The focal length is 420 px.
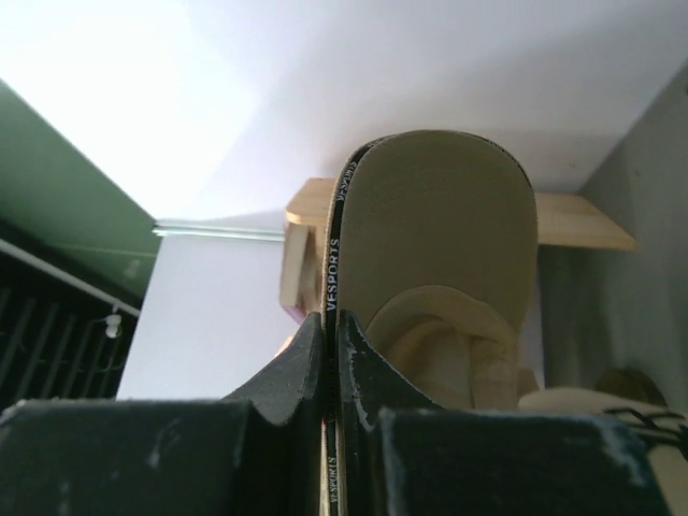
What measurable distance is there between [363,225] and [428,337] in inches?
2.72

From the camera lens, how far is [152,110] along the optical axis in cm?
68.0

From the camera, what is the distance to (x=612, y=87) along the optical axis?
53.0 cm

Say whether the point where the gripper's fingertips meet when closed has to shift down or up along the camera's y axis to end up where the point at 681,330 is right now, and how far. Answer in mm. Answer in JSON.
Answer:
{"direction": "down", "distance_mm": 55}

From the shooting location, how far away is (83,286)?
7.032 feet

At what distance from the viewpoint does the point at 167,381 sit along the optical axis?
97.1 cm

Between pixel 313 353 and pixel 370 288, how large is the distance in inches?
3.18

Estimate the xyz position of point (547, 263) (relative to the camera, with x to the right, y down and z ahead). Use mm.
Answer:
(419, 5, 861)

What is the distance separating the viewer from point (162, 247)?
42.77 inches

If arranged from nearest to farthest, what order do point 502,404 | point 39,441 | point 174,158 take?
point 39,441 → point 502,404 → point 174,158

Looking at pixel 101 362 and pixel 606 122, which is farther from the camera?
pixel 101 362

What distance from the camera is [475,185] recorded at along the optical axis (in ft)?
0.642

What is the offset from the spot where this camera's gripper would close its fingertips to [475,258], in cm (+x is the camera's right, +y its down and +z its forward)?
(6.8, -2.2, 5.5)

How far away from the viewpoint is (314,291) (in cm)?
63.5

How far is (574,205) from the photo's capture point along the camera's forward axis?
677mm

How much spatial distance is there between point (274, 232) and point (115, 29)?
57.4 cm

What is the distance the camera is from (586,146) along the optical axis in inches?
25.08

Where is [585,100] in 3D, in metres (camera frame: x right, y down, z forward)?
(0.321, -0.214, 0.554)

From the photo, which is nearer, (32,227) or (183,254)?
(183,254)

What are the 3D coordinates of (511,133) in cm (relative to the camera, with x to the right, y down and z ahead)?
(25.3, -19.3, 63.3)

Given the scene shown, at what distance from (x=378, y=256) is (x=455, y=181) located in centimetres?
5.1

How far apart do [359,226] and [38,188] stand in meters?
1.580

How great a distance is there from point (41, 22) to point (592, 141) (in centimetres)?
78.4

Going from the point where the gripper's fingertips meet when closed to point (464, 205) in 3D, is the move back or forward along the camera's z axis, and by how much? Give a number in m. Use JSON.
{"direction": "forward", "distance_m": 0.047}

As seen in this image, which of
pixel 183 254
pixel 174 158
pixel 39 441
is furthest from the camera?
pixel 183 254

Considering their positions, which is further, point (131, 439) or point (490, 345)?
point (490, 345)

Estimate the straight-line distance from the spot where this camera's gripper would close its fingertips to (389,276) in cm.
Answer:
4.5
